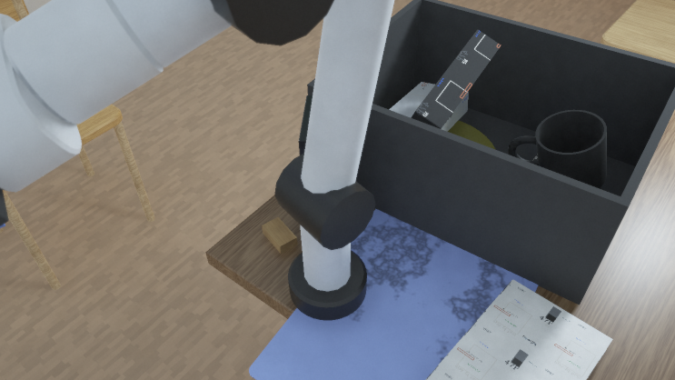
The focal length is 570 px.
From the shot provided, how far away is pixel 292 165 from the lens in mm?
594

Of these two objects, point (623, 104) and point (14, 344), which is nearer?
point (623, 104)

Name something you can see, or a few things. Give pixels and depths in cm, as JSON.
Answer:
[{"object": "book", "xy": [517, 364], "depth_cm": 61.7}, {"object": "box", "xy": [456, 81], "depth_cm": 74.1}, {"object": "mug", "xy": [570, 139], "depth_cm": 76.0}, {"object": "block", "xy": [279, 235], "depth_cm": 76.1}]

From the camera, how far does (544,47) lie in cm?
84.2

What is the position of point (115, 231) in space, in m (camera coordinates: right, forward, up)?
(-0.776, 1.964, -0.145)

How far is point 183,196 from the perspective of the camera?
2.084 meters

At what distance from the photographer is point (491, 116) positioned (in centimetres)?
96.3

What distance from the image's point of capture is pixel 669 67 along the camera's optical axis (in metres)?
0.762

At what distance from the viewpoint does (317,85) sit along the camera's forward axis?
51.3 centimetres

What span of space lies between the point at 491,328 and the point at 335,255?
0.648ft

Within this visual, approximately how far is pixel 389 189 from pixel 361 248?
0.089m

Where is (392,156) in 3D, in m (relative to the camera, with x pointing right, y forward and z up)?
(0.071, 0.731, 0.042)

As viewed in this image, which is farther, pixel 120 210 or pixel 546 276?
pixel 120 210

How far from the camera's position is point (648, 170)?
0.868 metres

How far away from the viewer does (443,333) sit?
66.8 centimetres

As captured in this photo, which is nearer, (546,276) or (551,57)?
(546,276)

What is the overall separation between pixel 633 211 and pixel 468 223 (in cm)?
26.1

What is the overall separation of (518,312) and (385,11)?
1.272ft
